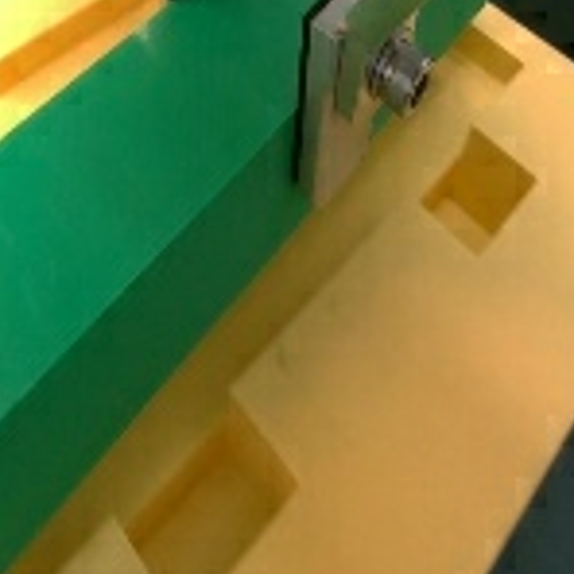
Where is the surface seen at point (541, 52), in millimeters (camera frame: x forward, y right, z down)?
(211, 86, -60)

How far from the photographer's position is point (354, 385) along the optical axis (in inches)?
5.76

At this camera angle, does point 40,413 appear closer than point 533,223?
Yes

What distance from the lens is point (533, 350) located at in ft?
0.51

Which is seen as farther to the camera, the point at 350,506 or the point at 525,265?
the point at 525,265

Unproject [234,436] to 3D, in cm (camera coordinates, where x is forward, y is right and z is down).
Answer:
(14.9, -1.3, 2.7)

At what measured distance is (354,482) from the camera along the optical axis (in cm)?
13.6

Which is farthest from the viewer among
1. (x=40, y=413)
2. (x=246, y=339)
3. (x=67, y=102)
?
(x=246, y=339)

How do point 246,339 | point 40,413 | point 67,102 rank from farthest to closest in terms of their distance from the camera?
1. point 246,339
2. point 67,102
3. point 40,413

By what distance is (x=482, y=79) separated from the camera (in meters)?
0.21

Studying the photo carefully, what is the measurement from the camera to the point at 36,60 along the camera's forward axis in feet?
0.63

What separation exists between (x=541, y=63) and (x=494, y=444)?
11.2cm

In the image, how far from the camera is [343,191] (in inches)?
7.21

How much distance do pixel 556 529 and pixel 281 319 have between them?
0.10 meters

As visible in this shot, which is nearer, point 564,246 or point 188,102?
point 188,102

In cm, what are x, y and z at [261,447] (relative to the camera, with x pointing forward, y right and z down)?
(14.1, -0.6, 2.8)

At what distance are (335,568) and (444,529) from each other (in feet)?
0.08

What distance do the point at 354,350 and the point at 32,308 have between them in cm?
7.9

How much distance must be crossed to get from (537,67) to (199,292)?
14.4cm

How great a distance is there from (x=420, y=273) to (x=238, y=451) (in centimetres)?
5.9

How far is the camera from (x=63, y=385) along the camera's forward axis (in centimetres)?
9.9

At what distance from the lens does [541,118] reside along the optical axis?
196 mm

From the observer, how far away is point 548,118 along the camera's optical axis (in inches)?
7.73
